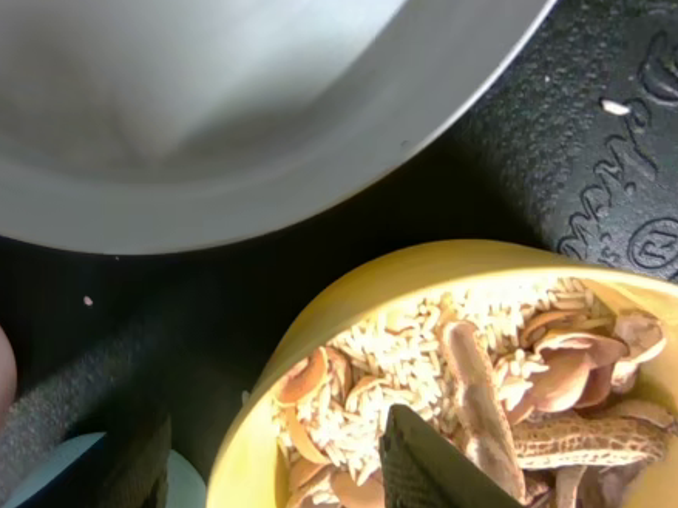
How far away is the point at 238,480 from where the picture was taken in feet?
0.363

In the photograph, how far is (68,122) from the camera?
11.2cm

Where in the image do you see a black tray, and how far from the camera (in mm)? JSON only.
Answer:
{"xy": [247, 298], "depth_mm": 134}

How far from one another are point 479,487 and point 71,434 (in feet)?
0.432

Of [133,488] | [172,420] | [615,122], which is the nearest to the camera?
[133,488]

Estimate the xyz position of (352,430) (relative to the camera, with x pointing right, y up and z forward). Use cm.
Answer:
(0.3, -4.5, 13.0)

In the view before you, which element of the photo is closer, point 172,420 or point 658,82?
point 658,82

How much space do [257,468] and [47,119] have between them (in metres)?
0.099

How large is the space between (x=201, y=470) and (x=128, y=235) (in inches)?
3.39

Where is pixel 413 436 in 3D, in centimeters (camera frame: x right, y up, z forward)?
(1.1, -2.8, 8.1)

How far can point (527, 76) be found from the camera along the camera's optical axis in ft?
0.390

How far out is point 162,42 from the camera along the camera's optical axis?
10.8cm

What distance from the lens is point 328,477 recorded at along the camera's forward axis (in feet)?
0.438

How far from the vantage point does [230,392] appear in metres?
0.145

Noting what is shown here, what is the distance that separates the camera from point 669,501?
13.4 centimetres

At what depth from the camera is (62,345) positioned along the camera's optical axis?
0.443 feet

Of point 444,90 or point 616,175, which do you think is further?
point 616,175

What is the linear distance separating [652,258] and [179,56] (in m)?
0.128
